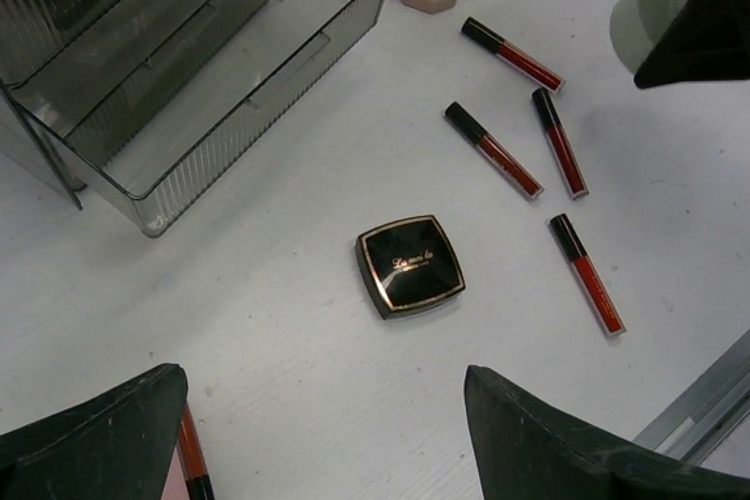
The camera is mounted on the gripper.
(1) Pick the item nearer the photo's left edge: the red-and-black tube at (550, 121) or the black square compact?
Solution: the black square compact
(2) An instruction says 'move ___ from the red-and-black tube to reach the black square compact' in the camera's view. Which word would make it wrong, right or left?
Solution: right
